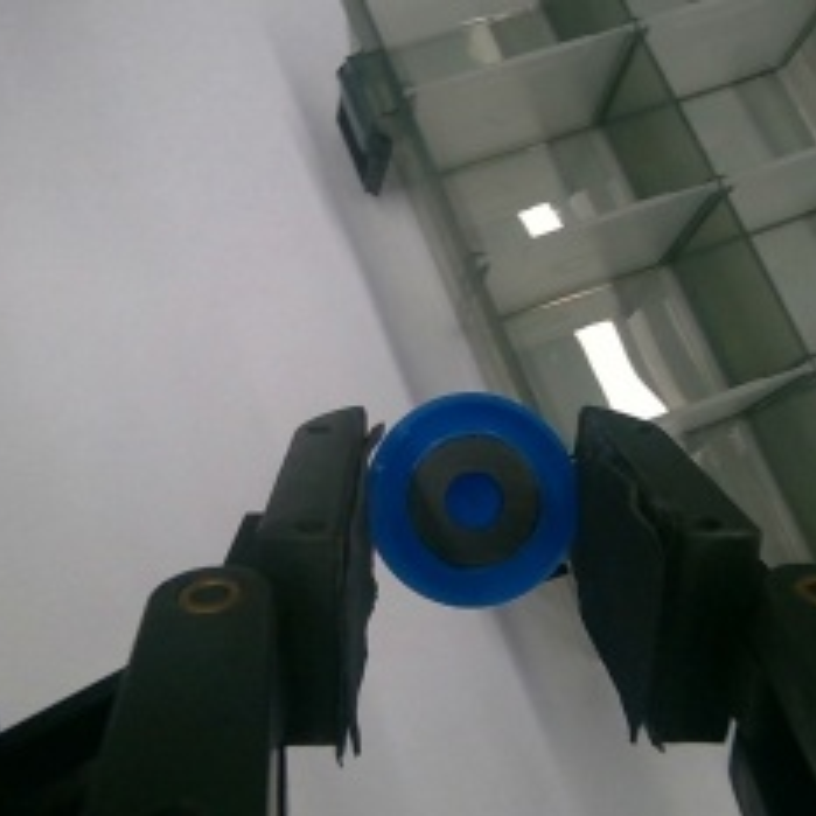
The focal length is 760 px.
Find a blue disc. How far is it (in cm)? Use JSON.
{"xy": [460, 415], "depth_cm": 9.0}
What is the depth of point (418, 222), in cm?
22.0
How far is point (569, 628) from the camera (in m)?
0.19
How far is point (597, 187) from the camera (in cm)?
22.5
